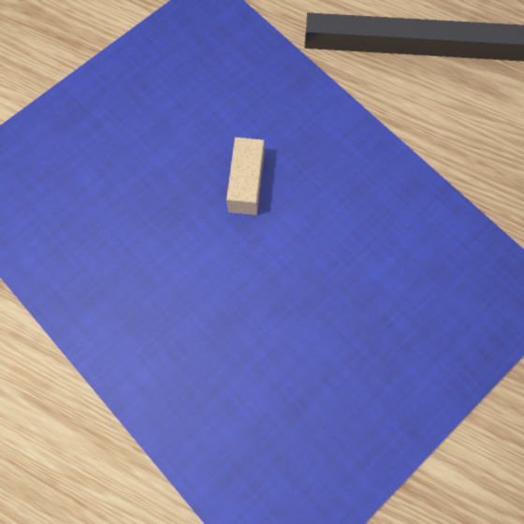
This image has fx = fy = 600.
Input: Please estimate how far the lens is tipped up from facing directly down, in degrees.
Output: 18
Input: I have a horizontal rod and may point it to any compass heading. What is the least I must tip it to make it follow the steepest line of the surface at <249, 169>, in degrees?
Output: 0
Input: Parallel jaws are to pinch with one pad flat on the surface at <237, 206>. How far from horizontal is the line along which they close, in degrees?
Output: 0
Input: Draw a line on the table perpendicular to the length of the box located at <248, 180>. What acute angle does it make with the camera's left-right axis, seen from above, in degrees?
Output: 7
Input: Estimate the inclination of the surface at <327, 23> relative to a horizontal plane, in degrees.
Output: 0
